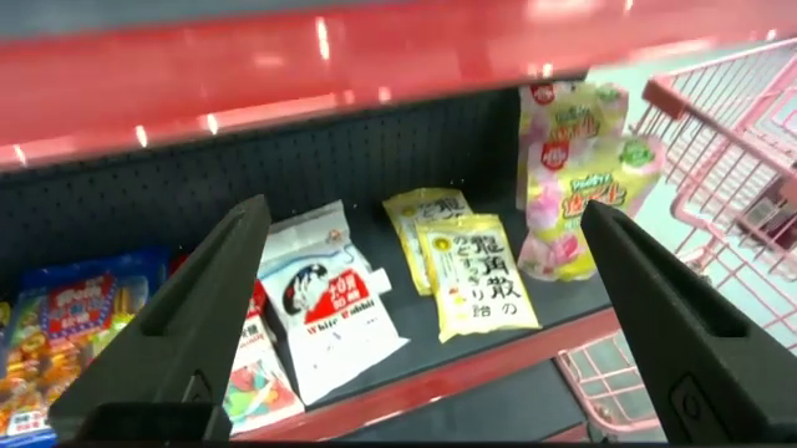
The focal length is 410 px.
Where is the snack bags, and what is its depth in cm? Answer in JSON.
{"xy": [480, 274], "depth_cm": 55.3}
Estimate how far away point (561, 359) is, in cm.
89.2
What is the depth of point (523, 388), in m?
0.866
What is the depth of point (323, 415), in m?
0.461
